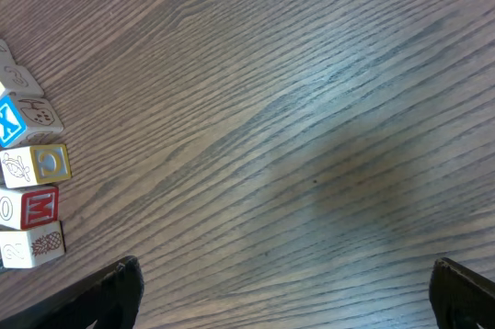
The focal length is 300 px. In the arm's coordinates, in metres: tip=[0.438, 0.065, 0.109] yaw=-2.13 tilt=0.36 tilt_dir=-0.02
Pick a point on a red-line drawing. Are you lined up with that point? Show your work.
Red-line drawing: at (49, 243)
Going straight down, the gripper lands at: (316, 195)
Gap right in the picture ≈ -0.221 m
Gap up in the picture ≈ -0.050 m
Picture right, in the arm's axes = (cos(yaw), sin(yaw)) = (cos(-2.13), sin(-2.13)) = (-0.531, -0.848)
Picture up, in the arm's axes = (-sin(yaw), cos(yaw)) = (0.848, -0.531)
Move = gap right * picture right + gap up * picture up = -0.221 * (-0.531, -0.848) + (-0.050) * (0.848, -0.531) = (0.075, 0.214) m
New position = tip + move = (0.438, 0.065) + (0.075, 0.214) = (0.513, 0.279) m
Distance to move = sqrt(0.075^2 + 0.214^2) = 0.227 m
Lined up (within 0.02 m)? 0.227 >= 0.02, so no
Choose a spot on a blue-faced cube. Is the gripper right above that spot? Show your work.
Blue-faced cube: at (26, 120)
Going straight down, the gripper lands at: (316, 195)
Gap right in the picture ≈ -0.216 m
Gap up in the picture ≈ 0.050 m
Picture right, in the arm's axes = (cos(yaw), sin(yaw)) = (cos(-2.13), sin(-2.13)) = (-0.531, -0.848)
Picture up, in the arm's axes = (-sin(yaw), cos(yaw)) = (0.848, -0.531)
Move = gap right * picture right + gap up * picture up = -0.216 * (-0.531, -0.848) + 0.050 * (0.848, -0.531) = (0.157, 0.157) m
New position = tip + move = (0.438, 0.065) + (0.157, 0.157) = (0.595, 0.222) m
Distance to move = sqrt(0.157^2 + 0.157^2) = 0.222 m
Lined up (within 0.02 m)? 0.222 >= 0.02, so no
